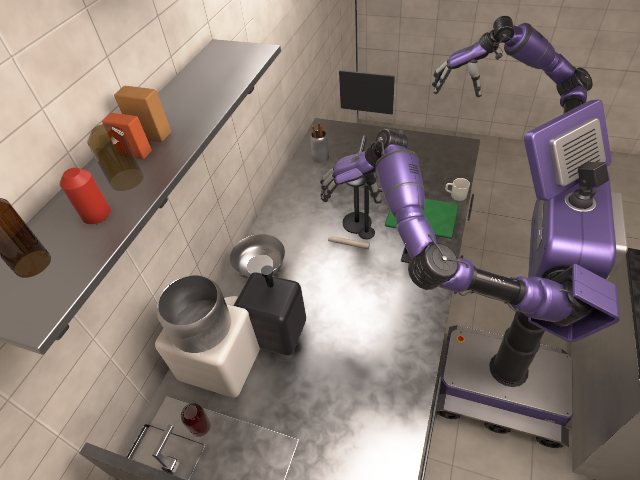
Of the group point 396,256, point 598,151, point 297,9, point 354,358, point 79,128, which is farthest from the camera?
point 297,9

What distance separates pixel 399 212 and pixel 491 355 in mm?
1584

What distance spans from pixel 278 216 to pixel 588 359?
1.894 m

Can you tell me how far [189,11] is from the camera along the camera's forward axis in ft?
5.991

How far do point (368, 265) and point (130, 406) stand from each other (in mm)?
1254

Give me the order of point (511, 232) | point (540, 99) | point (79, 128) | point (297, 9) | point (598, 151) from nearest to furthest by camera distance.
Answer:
point (79, 128) < point (598, 151) < point (297, 9) < point (511, 232) < point (540, 99)

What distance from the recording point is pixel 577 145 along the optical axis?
155.0 cm

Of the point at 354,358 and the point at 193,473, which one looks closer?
the point at 193,473

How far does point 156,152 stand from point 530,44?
162.4cm

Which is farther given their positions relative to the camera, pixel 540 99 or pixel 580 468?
pixel 540 99

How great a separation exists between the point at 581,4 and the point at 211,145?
301.2 cm

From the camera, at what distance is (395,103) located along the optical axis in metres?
4.518

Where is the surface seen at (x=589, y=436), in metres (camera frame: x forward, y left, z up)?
(2.340, -1.349, -0.984)

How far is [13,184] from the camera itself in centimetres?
125.4

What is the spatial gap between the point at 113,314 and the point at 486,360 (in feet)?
6.475

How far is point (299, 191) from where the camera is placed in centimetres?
277.7

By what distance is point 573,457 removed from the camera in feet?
8.220

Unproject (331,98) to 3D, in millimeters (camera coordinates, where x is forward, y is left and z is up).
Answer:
(3785, -93, 1146)

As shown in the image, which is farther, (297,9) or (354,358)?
(297,9)

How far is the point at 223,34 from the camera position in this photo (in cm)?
208.8

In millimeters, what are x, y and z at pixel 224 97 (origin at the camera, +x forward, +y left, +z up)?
(1681, 343, 512)

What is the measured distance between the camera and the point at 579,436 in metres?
2.480

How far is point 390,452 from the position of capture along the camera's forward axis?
1.763 metres
